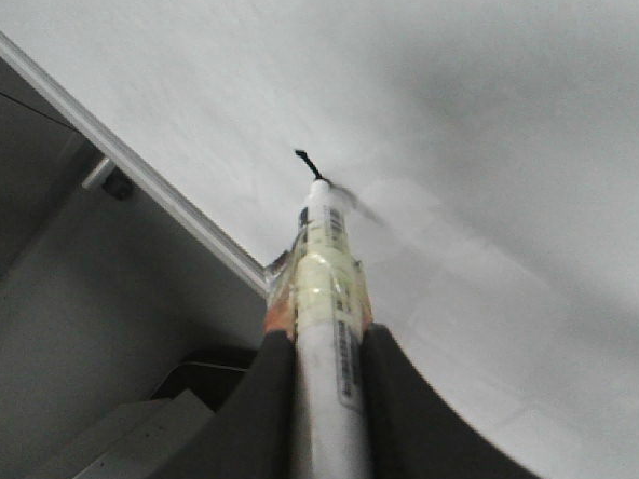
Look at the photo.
Check whether the camera can see a white marker. (yes/no) Yes.
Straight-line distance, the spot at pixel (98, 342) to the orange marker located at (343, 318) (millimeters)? Not in this picture.
